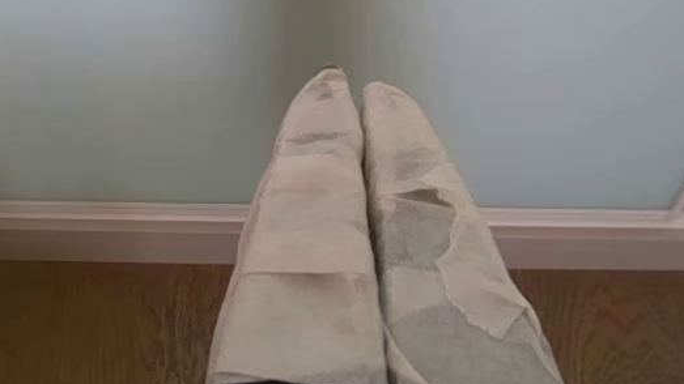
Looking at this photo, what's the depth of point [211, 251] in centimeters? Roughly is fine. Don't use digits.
Ninety-four centimetres.
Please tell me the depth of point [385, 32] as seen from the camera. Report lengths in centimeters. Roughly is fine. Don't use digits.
Seventy-one centimetres.
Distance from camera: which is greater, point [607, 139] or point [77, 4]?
Point [607, 139].
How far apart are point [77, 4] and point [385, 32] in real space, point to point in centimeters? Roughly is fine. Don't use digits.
Twenty-five centimetres.
